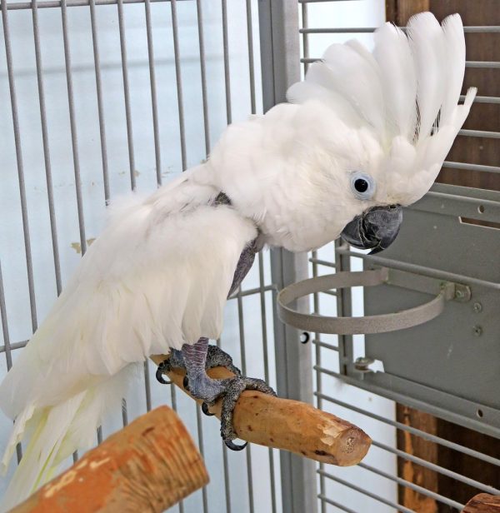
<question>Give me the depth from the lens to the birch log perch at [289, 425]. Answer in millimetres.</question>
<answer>Somewhere near 776 mm.</answer>
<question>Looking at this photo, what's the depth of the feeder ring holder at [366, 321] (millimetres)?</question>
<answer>Roughly 878 mm.</answer>
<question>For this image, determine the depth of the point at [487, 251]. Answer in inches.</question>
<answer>Roughly 35.5 in from the viewpoint.</answer>
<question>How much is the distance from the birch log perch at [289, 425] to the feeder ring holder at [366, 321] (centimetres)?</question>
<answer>I get 13.2 cm.</answer>
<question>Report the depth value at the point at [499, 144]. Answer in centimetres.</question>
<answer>Looks like 108.4 cm.</answer>
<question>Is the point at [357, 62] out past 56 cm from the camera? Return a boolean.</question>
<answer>True</answer>
